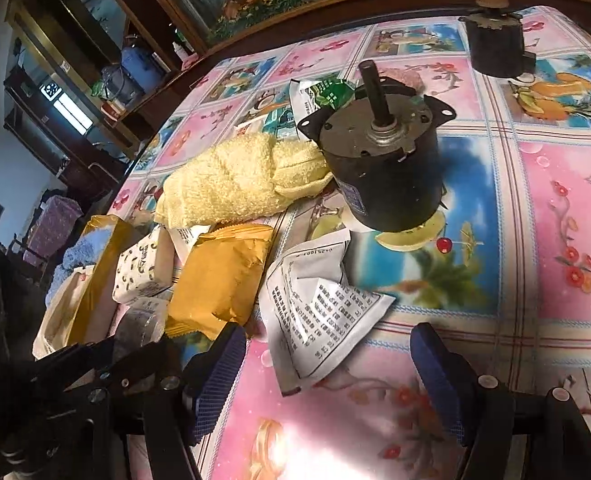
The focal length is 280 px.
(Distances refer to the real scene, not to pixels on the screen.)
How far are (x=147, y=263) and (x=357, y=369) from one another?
0.185 meters

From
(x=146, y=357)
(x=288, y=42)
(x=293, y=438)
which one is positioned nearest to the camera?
(x=293, y=438)

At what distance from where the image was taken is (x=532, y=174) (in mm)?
121

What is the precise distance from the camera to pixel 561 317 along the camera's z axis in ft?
0.264

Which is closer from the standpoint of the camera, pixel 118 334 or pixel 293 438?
pixel 293 438

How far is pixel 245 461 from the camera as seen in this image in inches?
4.56

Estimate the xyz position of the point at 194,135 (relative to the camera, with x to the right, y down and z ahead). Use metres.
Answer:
(-0.155, -0.158, 0.382)

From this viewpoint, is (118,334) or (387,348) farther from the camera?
(118,334)

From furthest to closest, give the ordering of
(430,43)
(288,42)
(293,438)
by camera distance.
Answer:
1. (288,42)
2. (430,43)
3. (293,438)

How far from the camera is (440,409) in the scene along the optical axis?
6.8 centimetres

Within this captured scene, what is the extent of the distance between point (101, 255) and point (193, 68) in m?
1.386

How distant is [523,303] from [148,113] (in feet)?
6.244

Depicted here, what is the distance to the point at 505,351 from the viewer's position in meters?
0.090

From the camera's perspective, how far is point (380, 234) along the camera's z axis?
0.152 metres

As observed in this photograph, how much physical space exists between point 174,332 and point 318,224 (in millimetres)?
114

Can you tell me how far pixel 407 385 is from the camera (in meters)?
0.105

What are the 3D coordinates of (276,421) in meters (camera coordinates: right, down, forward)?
(-0.012, 0.093, 0.122)

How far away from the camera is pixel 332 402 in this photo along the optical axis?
116mm

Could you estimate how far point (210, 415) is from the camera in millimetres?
75

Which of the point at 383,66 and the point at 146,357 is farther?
the point at 383,66

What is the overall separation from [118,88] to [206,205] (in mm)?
1792

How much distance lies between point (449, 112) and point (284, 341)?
0.134 metres

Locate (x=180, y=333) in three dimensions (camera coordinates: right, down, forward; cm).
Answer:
(-7.4, 5.7, 15.8)
